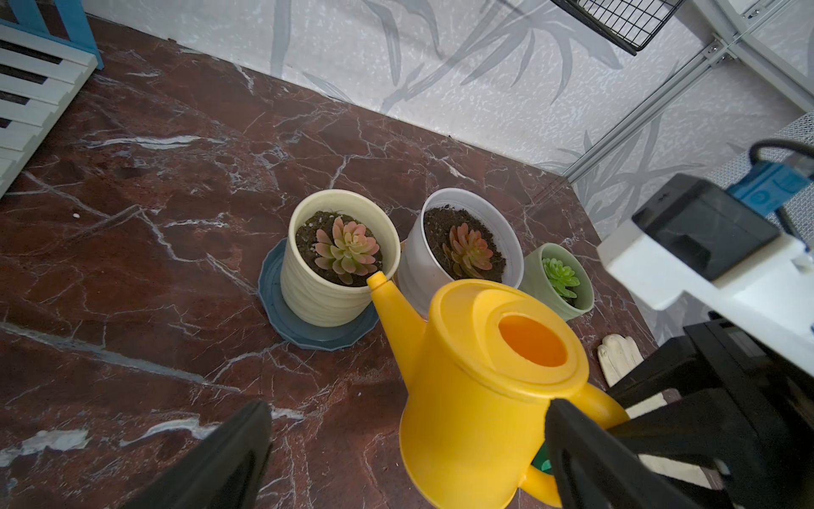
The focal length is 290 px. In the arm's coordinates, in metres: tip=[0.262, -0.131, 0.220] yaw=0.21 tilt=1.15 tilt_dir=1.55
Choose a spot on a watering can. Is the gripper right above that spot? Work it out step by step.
Watering can: at (484, 374)
Spot straight below the gripper: (297, 450)
Gap right in the picture ≈ 0.053 m
Gap up in the picture ≈ 0.021 m
Picture right, in the arm's axes = (cos(yaw), sin(yaw)) = (cos(0.21), sin(0.21)) = (0.978, 0.208)
Picture up, in the arm's axes = (-sin(yaw), cos(yaw)) = (-0.208, 0.978)
Move = gap right * picture right + gap up * picture up = 0.053 * (0.978, 0.208) + 0.021 * (-0.208, 0.978) = (0.047, 0.032) m
Target = tip + move = (0.262, -0.131) + (0.047, 0.032) = (0.309, -0.099) m
Distance to move = sqrt(0.047^2 + 0.032^2) = 0.057 m
Lined up (within 0.02 m)? 0.057 >= 0.02, so no
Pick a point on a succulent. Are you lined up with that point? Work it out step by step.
Succulent: at (560, 275)
Spot straight below the gripper: (297, 450)
Gap right in the picture ≈ 0.301 m
Gap up in the picture ≈ 0.195 m
Picture right, in the arm's axes = (cos(yaw), sin(yaw)) = (cos(0.21), sin(0.21)) = (0.978, 0.208)
Picture up, in the arm's axes = (-sin(yaw), cos(yaw)) = (-0.208, 0.978)
Move = gap right * picture right + gap up * picture up = 0.301 * (0.978, 0.208) + 0.195 * (-0.208, 0.978) = (0.254, 0.253) m
Target = tip + move = (0.262, -0.131) + (0.254, 0.253) = (0.516, 0.122) m
Distance to move = sqrt(0.254^2 + 0.253^2) = 0.359 m
Lined up (within 0.02 m)? 0.359 >= 0.02, so no
